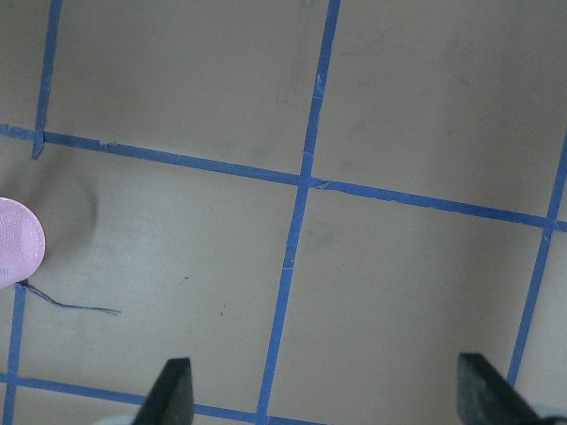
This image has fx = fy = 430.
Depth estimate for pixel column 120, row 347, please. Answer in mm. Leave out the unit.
428
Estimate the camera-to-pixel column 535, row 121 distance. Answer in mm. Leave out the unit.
397
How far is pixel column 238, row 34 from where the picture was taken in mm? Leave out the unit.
388
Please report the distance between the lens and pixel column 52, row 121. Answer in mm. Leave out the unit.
399
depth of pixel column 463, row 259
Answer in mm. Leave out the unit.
415
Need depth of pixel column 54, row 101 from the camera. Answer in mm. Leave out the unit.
396
